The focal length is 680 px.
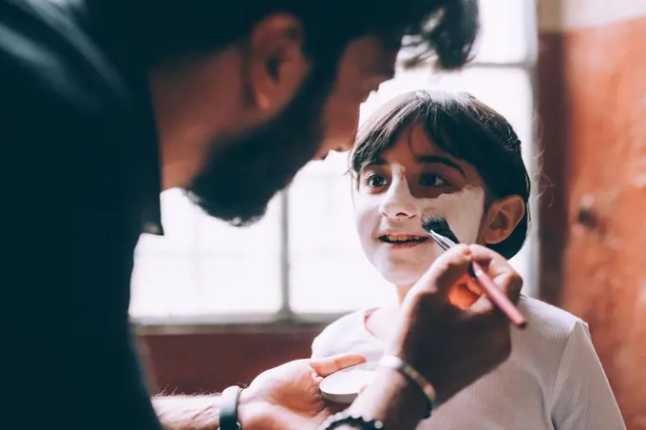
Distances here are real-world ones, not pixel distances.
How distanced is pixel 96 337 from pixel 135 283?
3.7 inches

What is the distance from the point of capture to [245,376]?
155 centimetres

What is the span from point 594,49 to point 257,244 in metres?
0.87

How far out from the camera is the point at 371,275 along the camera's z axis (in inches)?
64.7

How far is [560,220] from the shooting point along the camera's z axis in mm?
1545

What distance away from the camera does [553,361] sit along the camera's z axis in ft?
2.37

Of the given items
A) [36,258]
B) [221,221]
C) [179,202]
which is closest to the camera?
[36,258]

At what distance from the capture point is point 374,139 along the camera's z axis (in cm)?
83

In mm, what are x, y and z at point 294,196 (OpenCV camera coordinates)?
(-65, -43, 1589)

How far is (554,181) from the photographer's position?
1545mm

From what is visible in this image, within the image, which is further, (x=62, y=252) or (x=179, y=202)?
(x=179, y=202)

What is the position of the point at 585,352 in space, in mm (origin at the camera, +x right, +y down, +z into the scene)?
(280, 147, 730)

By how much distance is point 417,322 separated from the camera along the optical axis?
54 cm

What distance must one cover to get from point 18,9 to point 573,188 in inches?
52.9

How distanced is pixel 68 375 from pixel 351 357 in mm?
429

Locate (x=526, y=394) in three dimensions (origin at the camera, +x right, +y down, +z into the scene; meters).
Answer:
(0.21, 0.19, 0.71)

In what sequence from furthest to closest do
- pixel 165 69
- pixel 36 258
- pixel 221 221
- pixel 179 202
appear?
pixel 179 202, pixel 221 221, pixel 165 69, pixel 36 258

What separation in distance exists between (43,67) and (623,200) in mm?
1335

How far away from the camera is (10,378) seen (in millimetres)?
374

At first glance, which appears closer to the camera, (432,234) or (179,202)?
(432,234)

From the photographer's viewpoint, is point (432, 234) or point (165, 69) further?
point (432, 234)

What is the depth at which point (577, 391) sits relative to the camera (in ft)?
2.31

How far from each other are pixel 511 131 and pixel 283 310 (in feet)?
2.90
